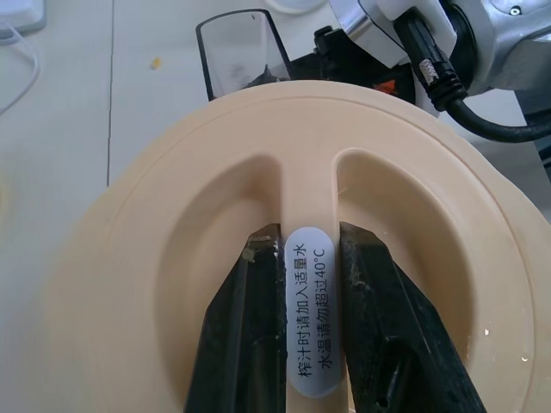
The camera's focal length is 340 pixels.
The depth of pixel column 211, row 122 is 0.105 metres.
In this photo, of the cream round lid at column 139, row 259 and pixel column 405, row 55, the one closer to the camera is the cream round lid at column 139, row 259.
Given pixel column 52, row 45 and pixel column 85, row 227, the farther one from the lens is pixel column 52, row 45.
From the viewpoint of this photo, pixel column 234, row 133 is 0.104 metres away.
